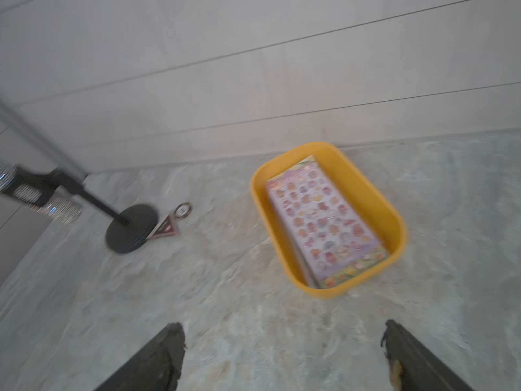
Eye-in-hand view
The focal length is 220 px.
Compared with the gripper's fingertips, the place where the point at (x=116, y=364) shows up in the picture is lower.
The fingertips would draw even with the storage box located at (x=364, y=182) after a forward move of 0.255 m.
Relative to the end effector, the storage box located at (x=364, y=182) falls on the right.
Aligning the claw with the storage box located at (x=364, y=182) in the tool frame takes 0.123 m right and 0.034 m down.
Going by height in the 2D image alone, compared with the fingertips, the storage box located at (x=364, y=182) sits higher.
